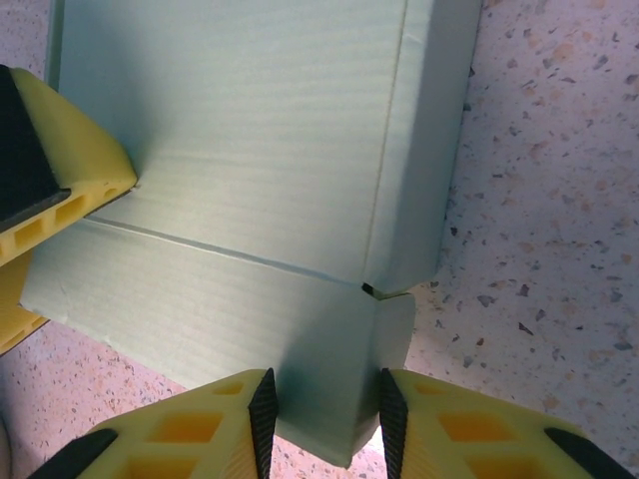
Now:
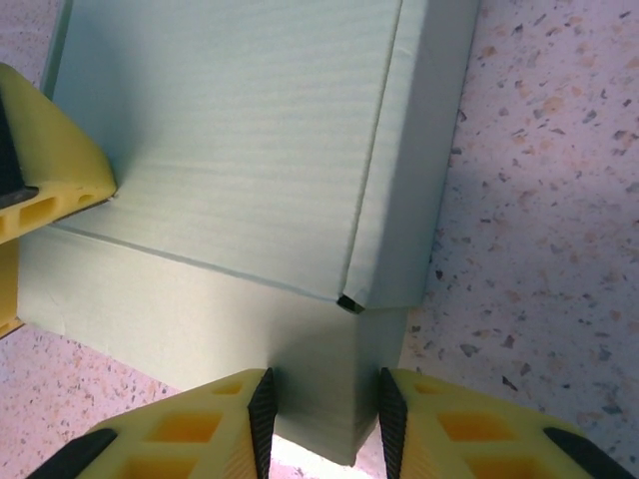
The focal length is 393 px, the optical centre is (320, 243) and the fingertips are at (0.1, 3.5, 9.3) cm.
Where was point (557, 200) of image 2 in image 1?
[568, 150]
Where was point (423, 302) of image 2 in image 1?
[440, 260]
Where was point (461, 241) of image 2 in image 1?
[474, 197]
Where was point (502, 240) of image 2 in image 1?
[515, 194]
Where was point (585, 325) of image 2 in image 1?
[597, 270]
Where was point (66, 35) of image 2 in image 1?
[63, 23]
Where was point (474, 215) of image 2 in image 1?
[486, 170]
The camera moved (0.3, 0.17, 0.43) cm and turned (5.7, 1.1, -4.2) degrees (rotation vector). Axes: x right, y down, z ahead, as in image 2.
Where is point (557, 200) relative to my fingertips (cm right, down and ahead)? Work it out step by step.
In image 1: (568, 150)
Lens distortion: small
With the camera's turn undone = (568, 150) rotated by (-5.7, -1.1, 4.2) degrees = (558, 209)
Parallax in y = 209 - 200 = 9 px, too small to triangulate
Estimated depth ~ 9.7 cm
Right of the camera = (x - centre x) * depth / focal length = (557 - 320) * 9.7 / 393 = 5.8 cm
Down from the camera = (y - centre y) * depth / focal length = (200 - 243) * 9.7 / 393 = -1.1 cm
From the fingertips = (right, down, depth) - fingertips = (5.8, -1.1, 9.7) - (0.1, 3.5, 9.3) = (5.7, -4.6, 0.4) cm
Is that point where the fingertips would close? no
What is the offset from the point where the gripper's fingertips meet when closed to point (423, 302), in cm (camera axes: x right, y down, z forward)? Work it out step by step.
In image 1: (440, 260)
Lens distortion: small
With the camera's turn undone = (440, 260) rotated by (-5.7, -1.1, 4.2) degrees = (430, 308)
Parallax in x = 430 - 423 = 7 px, too small to triangulate
Estimated depth ~ 10.9 cm
Right of the camera = (x - centre x) * depth / focal length = (423 - 320) * 10.9 / 393 = 2.9 cm
Down from the camera = (y - centre y) * depth / focal length = (302 - 243) * 10.9 / 393 = 1.6 cm
From the fingertips = (right, down, depth) - fingertips = (2.9, 1.6, 10.9) - (0.1, 3.5, 9.3) = (2.8, -1.9, 1.6) cm
Is that point where the fingertips would close? no
